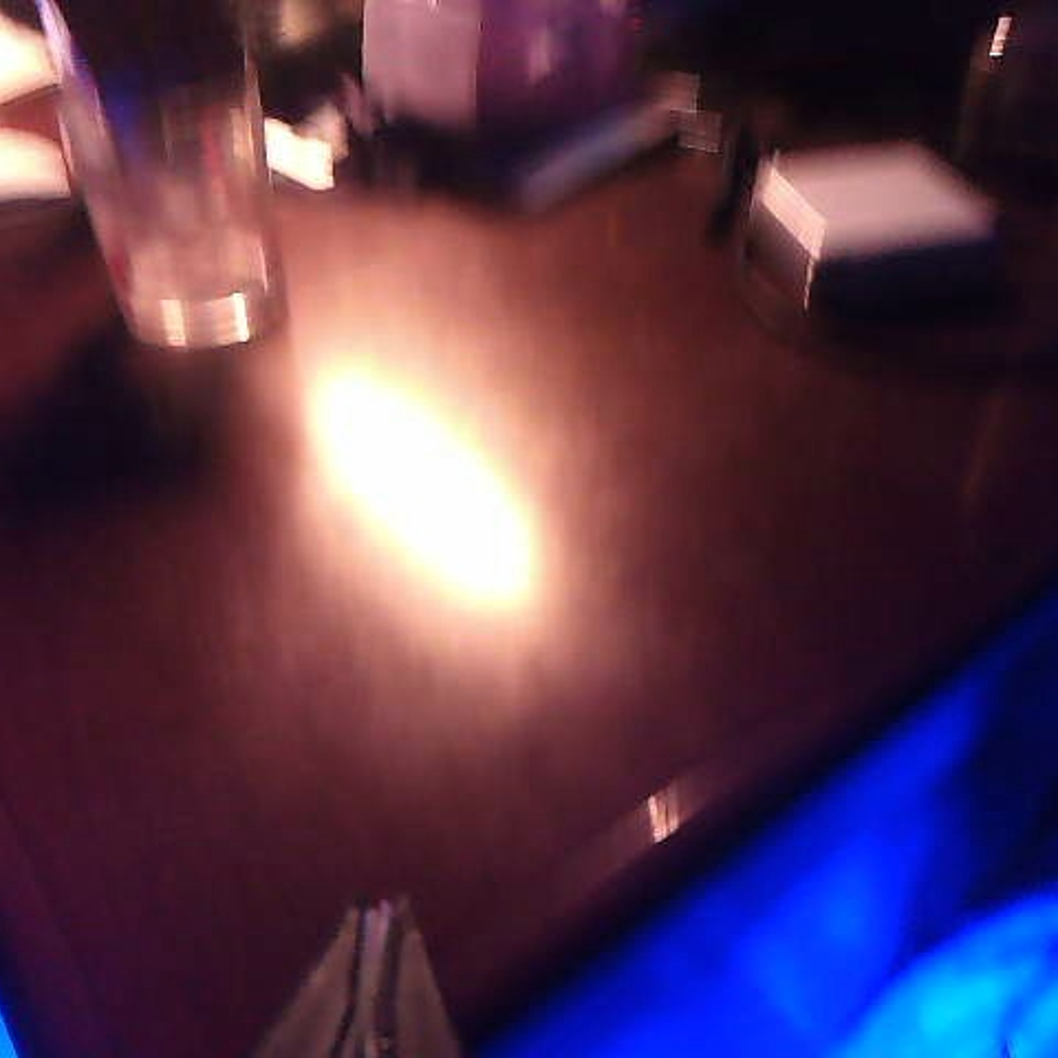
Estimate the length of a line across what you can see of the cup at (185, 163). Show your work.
Physical size ≈ 7.5 cm
Endpoints: (77, 183), (264, 149)
Apparent size = √((264 - 77)² + (183 - 149)²) = 190 px
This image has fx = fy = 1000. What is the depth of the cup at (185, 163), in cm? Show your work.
Depth = focal length · physical size / apparent size = 1000 · 7.5 / 190 = 39.5 cm
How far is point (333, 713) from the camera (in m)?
0.261
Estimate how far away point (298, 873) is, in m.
0.225
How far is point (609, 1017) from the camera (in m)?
0.224
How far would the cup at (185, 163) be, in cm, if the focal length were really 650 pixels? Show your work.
Depth = focal length · physical size / apparent size = 650 · 7.5 / 190 = 25.7 cm
